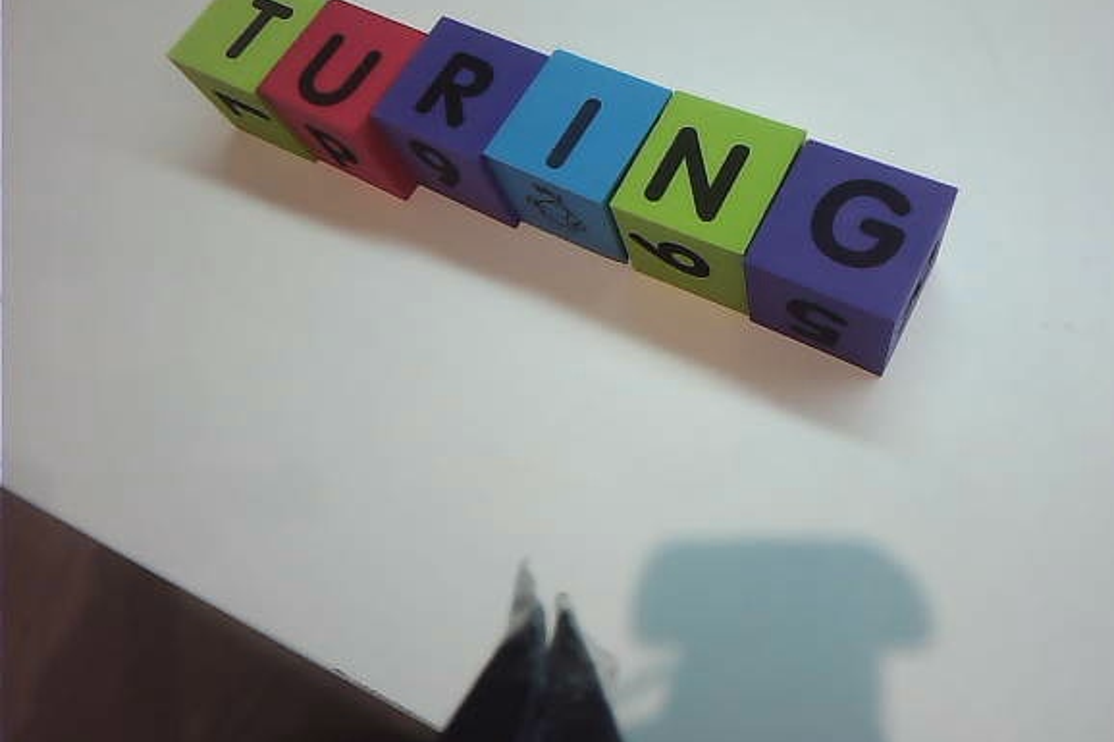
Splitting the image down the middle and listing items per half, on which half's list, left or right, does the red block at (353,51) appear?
Left
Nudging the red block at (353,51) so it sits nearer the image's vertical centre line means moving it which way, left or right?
Right
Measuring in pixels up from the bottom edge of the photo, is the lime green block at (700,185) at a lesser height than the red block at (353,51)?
Yes
